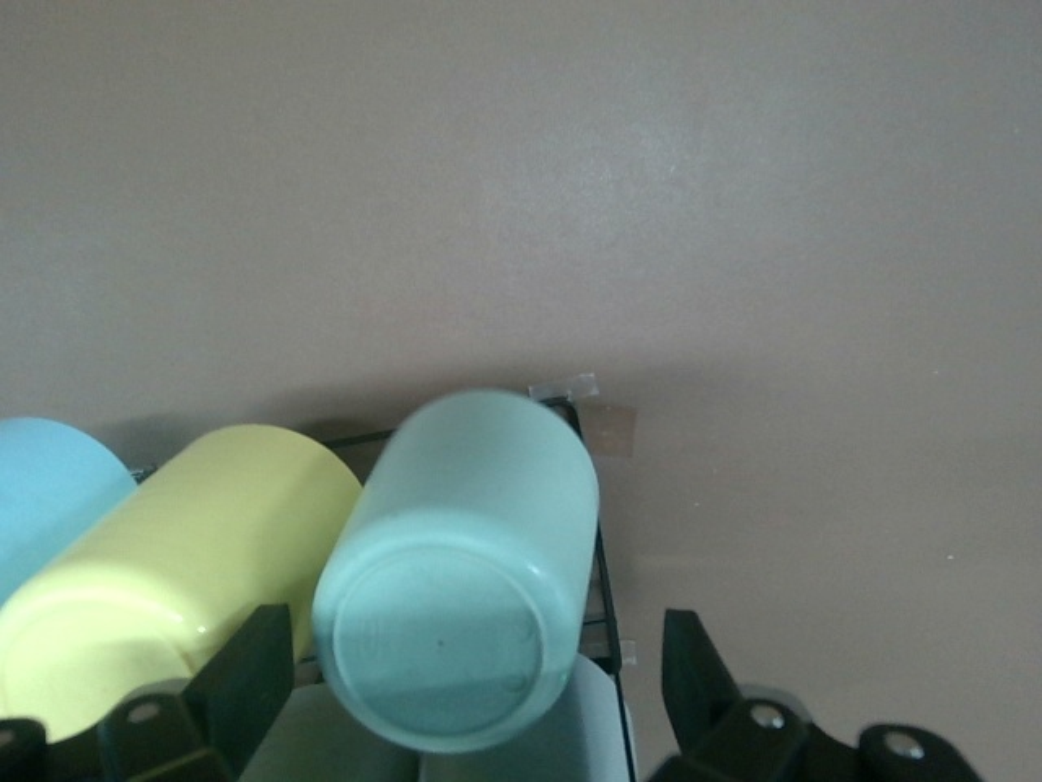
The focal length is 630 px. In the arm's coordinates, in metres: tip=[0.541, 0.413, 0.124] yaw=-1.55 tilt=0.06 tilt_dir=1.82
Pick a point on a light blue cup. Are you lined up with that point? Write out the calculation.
Light blue cup: at (48, 486)
Spot straight below the gripper: (483, 622)
Offset right in the picture ≈ -0.131 m
Offset up in the picture ≈ 0.031 m
Picture right, in the arm's axes = (cos(yaw), sin(yaw)) = (cos(-1.55), sin(-1.55)) = (0.021, -1.000)
Picture up, in the arm's axes = (-sin(yaw), cos(yaw)) = (1.000, 0.021)
Move = offset right × picture right + offset up × picture up = -0.131 × (0.021, -1.000) + 0.031 × (1.000, 0.021) = (0.028, 0.132) m
New position = tip + move = (0.541, 0.413) + (0.028, 0.132) = (0.569, 0.545) m
Distance to move = √(0.028² + 0.132²) = 0.135 m
Lined up (within 0.02 m)? 0.135 ≥ 0.02, so no
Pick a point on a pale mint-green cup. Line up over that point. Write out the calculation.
Pale mint-green cup: at (464, 556)
Spot straight below the gripper: (483, 622)
Offset right in the picture ≈ -0.001 m
Offset up in the picture ≈ 0.026 m
Picture right, in the arm's axes = (cos(yaw), sin(yaw)) = (cos(-1.55), sin(-1.55)) = (0.021, -1.000)
Picture up, in the arm's axes = (-sin(yaw), cos(yaw)) = (1.000, 0.021)
Move = offset right × picture right + offset up × picture up = -0.001 × (0.021, -1.000) + 0.026 × (1.000, 0.021) = (0.026, 0.002) m
New position = tip + move = (0.541, 0.413) + (0.026, 0.002) = (0.567, 0.415) m
Distance to move = √(0.026² + 0.002²) = 0.026 m
Lined up to begin with (within 0.02 m)? 0.026 ≥ 0.02, so no
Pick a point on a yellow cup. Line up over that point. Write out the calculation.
Yellow cup: at (181, 562)
Spot straight below the gripper: (483, 622)
Offset right in the picture ≈ -0.069 m
Offset up in the picture ≈ 0.023 m
Picture right, in the arm's axes = (cos(yaw), sin(yaw)) = (cos(-1.55), sin(-1.55)) = (0.021, -1.000)
Picture up, in the arm's axes = (-sin(yaw), cos(yaw)) = (1.000, 0.021)
Move = offset right × picture right + offset up × picture up = -0.069 × (0.021, -1.000) + 0.023 × (1.000, 0.021) = (0.022, 0.069) m
New position = tip + move = (0.541, 0.413) + (0.022, 0.069) = (0.563, 0.482) m
Distance to move = √(0.022² + 0.069²) = 0.072 m
Lined up to begin with (within 0.02 m)? 0.072 ≥ 0.02, so no
